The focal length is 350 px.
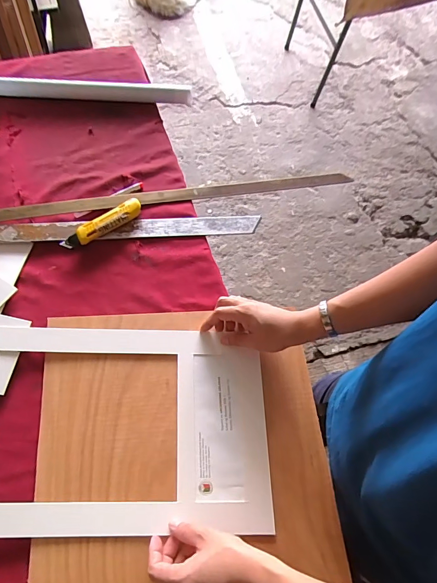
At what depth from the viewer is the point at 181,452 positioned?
0.468 metres

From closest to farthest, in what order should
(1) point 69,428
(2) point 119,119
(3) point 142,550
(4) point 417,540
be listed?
(4) point 417,540 < (3) point 142,550 < (1) point 69,428 < (2) point 119,119

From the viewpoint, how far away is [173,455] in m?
0.465

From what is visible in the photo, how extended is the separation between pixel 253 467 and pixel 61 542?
26.5 centimetres

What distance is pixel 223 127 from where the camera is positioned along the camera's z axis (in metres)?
1.961

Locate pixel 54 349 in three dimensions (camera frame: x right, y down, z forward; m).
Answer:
(-0.249, 0.088, 0.503)

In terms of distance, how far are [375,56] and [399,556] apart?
2766mm

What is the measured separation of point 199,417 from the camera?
494mm

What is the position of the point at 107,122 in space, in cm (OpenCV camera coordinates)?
(-23.6, -34.4, 75.1)

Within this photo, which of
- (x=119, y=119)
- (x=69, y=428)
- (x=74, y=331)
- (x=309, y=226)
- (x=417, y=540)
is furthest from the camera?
(x=309, y=226)

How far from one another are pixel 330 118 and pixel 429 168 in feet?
1.865

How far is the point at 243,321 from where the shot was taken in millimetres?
509

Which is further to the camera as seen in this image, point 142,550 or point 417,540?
point 142,550

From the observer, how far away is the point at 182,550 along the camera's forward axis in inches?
15.86

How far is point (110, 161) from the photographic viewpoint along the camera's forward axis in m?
0.711

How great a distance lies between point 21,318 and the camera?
51.7 centimetres

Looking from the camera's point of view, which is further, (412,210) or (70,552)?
(412,210)

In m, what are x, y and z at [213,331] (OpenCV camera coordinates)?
(-0.011, 0.066, 0.553)

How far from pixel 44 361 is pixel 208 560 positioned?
1.120 feet

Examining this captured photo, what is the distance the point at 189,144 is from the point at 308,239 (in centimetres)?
76.3

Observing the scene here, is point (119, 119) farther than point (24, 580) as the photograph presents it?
Yes

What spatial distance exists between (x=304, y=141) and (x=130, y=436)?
187.4 cm

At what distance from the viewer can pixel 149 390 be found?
50.2 cm
